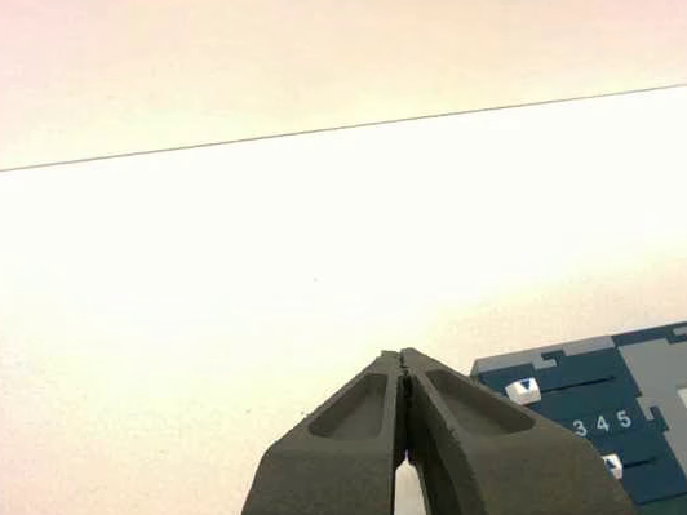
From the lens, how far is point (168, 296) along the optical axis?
1.696 feet

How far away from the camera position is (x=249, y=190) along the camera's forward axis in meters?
0.60

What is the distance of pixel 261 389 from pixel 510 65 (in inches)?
18.22

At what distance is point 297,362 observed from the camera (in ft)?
1.54

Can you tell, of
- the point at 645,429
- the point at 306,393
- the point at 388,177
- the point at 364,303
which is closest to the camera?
the point at 645,429

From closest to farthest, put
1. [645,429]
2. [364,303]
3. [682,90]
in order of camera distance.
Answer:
[645,429], [364,303], [682,90]

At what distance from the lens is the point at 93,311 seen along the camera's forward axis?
0.51 metres

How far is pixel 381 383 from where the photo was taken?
4.50 inches

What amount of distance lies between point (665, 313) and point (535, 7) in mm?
348

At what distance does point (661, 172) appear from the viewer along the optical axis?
24.01 inches

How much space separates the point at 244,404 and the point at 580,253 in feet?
1.13

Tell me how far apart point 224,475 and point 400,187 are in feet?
1.11

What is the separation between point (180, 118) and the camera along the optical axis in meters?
0.62

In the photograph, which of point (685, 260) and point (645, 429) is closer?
point (645, 429)

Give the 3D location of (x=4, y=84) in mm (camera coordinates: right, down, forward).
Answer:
(-333, -170, 566)

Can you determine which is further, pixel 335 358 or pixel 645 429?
pixel 335 358

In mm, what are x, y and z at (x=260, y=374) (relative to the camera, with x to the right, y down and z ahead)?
(-68, 98, 464)

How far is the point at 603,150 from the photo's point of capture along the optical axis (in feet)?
2.08

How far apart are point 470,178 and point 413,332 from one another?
8.24 inches

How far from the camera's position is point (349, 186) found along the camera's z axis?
23.79 inches

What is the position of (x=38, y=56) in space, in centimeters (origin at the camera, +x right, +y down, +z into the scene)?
(-29.2, -19.3, 55.2)

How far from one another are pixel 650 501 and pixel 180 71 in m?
0.55
